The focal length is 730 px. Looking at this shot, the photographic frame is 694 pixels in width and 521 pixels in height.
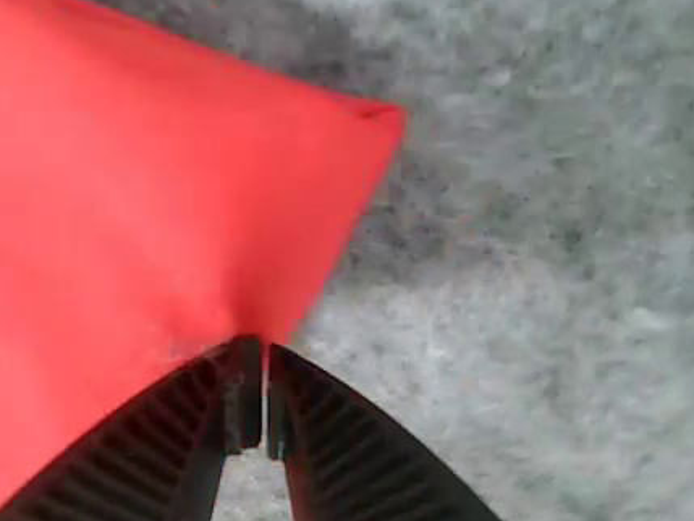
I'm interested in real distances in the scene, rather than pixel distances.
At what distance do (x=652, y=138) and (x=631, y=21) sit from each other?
0.066 feet

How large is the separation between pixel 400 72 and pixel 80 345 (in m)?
0.086

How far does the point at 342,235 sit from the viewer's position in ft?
0.416

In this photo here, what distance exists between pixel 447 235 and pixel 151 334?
0.202ft

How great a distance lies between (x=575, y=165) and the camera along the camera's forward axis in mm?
123

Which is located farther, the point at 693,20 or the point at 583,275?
the point at 583,275

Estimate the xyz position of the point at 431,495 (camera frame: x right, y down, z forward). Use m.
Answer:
(0.011, 0.030, 0.094)

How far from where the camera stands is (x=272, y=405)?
0.399ft

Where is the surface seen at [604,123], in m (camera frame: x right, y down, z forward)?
(0.041, -0.022, 0.119)

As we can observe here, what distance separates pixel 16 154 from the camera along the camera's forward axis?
124mm

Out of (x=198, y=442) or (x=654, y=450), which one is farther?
(x=654, y=450)

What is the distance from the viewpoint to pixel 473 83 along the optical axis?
4.54 inches

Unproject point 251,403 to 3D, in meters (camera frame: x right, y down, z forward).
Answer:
(-0.016, 0.024, 0.122)

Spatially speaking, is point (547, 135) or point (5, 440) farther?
point (5, 440)

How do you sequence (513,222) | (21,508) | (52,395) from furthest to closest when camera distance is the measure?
(52,395)
(513,222)
(21,508)

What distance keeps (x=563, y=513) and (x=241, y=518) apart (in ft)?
0.252

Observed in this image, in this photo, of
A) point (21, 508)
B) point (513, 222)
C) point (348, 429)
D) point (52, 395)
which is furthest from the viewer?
point (52, 395)

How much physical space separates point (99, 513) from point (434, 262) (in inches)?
2.85

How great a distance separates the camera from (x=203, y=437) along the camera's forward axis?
0.107 metres

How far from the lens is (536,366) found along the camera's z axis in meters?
0.149

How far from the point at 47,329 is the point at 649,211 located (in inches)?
4.56

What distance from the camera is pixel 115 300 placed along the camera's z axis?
14.1 centimetres

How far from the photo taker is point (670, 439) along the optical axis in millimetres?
159
